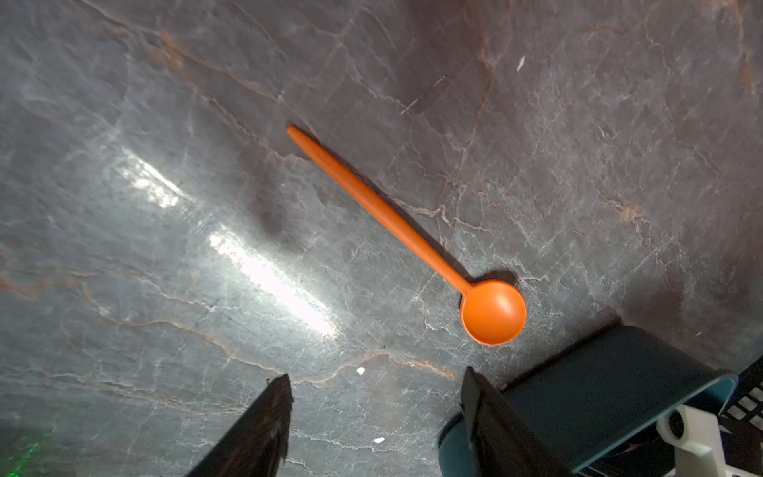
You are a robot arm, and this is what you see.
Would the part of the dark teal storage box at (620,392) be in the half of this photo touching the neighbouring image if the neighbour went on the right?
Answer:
yes
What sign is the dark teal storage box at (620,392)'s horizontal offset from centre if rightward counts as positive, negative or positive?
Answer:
positive
